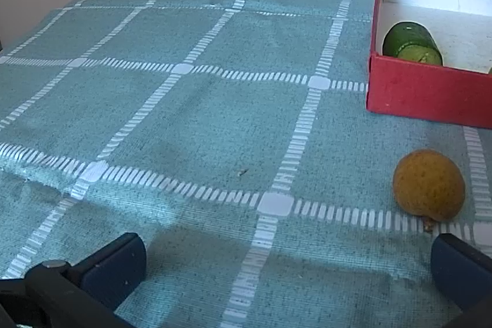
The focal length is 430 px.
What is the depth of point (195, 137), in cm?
21.2
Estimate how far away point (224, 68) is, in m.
0.271
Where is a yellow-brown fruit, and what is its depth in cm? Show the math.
Position in the image: (427, 180)
Edge pixels: (421, 216), (438, 152)
Size in pixels = √((438 − 421)² + (216 − 152)²) = 66 px
Real size ≈ 2.5 cm
Distance = focal length × real size / size in pixels = 430 × 2.5 / 66 = 16.3 cm
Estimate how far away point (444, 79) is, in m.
0.200
